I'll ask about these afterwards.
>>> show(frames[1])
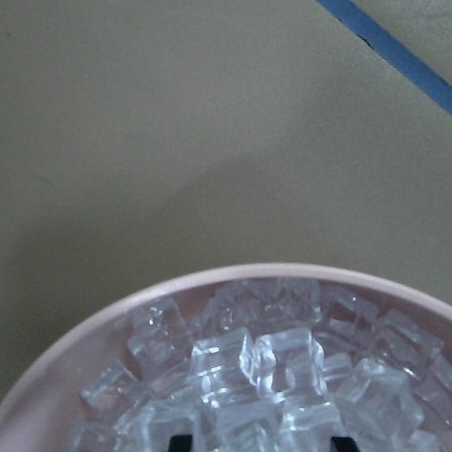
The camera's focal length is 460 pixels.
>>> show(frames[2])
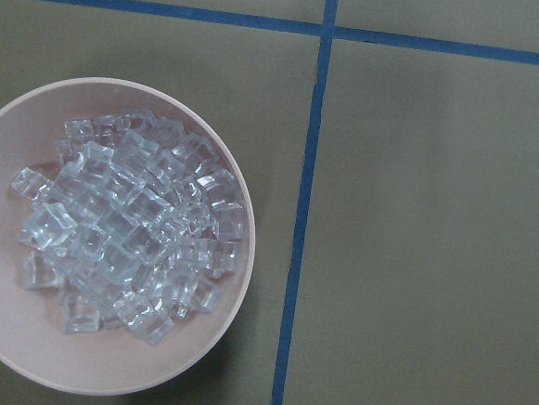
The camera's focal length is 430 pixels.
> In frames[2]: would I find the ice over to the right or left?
left
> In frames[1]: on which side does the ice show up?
right
